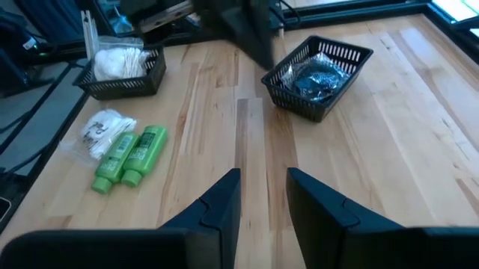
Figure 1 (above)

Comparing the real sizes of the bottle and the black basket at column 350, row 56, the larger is the black basket.
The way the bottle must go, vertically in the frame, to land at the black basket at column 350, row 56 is up.
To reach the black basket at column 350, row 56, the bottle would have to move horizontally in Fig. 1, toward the right.
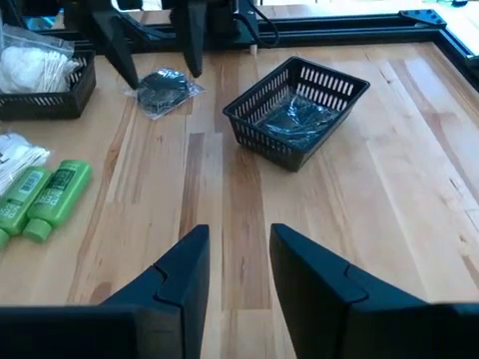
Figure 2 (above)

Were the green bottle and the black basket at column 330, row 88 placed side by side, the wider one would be the black basket.
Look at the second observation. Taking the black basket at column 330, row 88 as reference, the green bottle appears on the left side in the photo.
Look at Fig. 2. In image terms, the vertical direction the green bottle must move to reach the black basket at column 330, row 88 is up.
